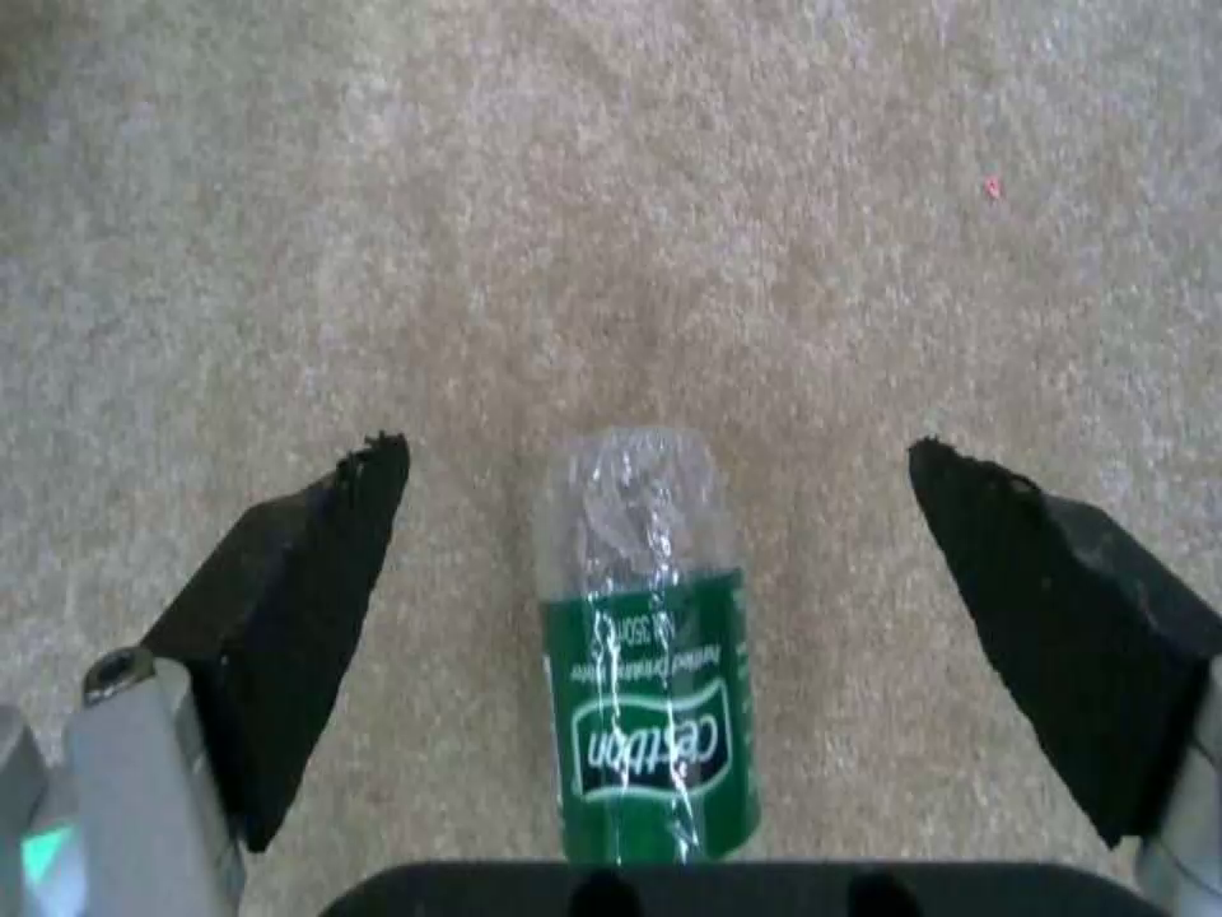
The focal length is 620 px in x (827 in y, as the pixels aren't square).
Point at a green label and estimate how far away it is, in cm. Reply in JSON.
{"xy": [651, 674], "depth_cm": 16.0}
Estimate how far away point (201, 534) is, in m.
0.22
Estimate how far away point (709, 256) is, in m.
0.25
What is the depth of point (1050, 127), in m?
0.27
